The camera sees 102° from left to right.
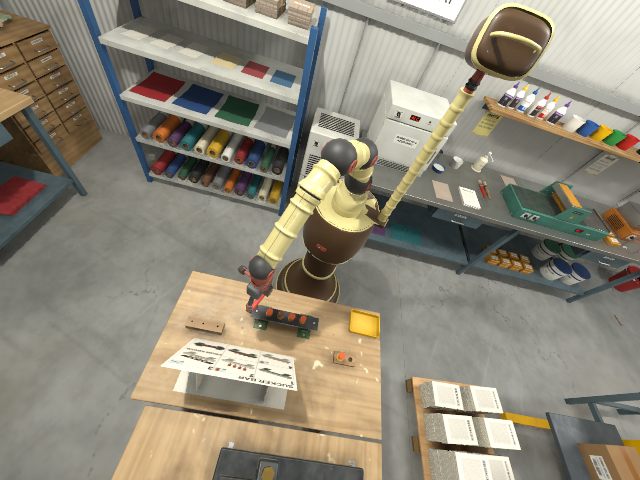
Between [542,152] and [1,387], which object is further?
[542,152]

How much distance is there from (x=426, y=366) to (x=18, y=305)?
9.729 feet

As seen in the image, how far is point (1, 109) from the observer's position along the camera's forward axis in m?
1.510

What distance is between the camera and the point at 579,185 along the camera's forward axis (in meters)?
2.570

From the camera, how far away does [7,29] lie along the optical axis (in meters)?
1.774

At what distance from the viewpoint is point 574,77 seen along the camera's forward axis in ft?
6.181

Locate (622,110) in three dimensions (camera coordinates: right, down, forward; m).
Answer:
(2.359, -1.010, 2.010)

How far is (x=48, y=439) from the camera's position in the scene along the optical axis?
1.394 meters

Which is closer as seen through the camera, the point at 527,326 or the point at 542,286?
the point at 527,326

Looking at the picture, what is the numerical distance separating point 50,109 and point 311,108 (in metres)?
2.116

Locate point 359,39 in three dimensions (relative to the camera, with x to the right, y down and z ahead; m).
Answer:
(0.287, -1.455, 1.871)

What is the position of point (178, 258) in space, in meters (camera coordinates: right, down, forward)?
(-1.179, 0.154, 2.147)

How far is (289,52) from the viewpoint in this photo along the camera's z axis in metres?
1.988

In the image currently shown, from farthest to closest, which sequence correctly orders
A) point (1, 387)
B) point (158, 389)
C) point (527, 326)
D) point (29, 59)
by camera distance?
point (527, 326)
point (29, 59)
point (1, 387)
point (158, 389)

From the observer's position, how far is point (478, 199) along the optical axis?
2.174m

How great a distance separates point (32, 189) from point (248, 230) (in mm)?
1603

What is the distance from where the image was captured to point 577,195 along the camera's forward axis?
2.663 metres

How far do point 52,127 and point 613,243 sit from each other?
4800 mm

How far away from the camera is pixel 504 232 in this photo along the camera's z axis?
10.157 ft

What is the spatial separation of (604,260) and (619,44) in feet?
5.528

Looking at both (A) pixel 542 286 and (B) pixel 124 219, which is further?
(A) pixel 542 286

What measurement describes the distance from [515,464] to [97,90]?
4679 millimetres

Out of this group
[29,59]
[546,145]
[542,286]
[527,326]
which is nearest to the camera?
[29,59]
